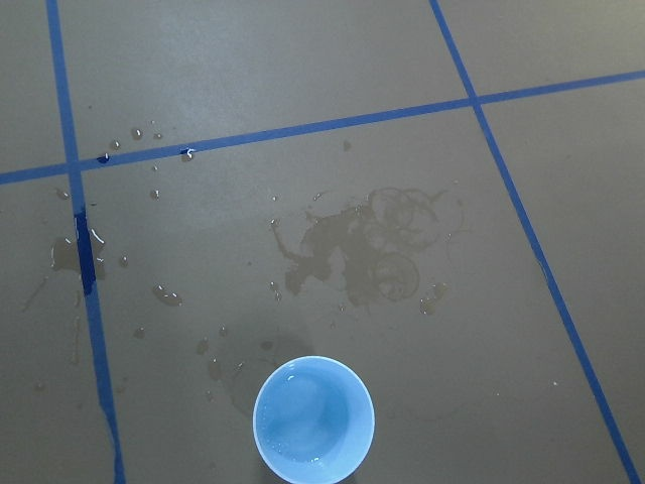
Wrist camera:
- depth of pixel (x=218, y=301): 0.387 m
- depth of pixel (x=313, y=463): 0.335 m
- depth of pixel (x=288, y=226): 0.420 m
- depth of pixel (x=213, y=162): 0.426 m
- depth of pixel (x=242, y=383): 0.370 m
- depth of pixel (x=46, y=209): 0.386 m
